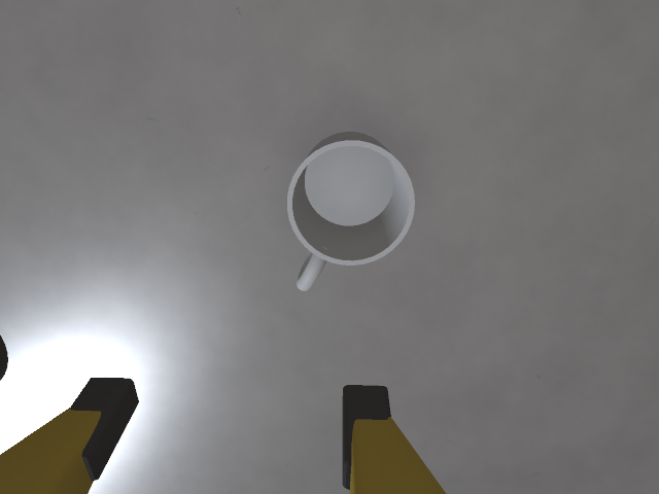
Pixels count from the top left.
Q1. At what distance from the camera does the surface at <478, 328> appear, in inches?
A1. That's 13.7 inches.

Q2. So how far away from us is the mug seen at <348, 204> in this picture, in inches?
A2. About 12.5 inches from the camera.

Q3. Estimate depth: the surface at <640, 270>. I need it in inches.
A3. Somewhere near 12.9 inches.

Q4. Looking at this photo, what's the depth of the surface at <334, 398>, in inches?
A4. Somewhere near 14.8 inches.

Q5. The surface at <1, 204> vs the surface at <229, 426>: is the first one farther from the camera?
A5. no

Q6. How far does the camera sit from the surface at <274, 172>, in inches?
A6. Roughly 12.4 inches from the viewpoint.

